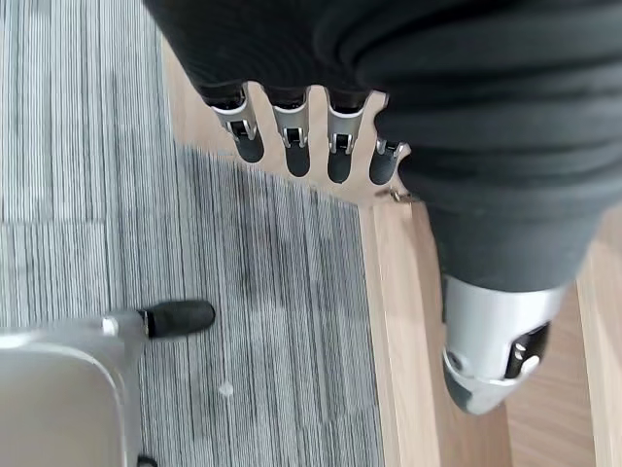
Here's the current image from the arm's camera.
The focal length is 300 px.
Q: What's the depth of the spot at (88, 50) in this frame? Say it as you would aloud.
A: fifty-three centimetres
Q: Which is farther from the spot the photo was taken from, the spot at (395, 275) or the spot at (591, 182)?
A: the spot at (395, 275)
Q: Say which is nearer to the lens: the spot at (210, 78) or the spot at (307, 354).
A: the spot at (210, 78)
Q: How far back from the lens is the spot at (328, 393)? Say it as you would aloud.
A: sixty-six centimetres
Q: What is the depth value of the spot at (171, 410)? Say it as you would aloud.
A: fifty-four centimetres
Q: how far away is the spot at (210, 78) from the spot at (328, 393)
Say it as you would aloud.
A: sixty-eight centimetres
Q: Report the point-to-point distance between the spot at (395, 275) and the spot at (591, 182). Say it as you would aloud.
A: sixty-four centimetres
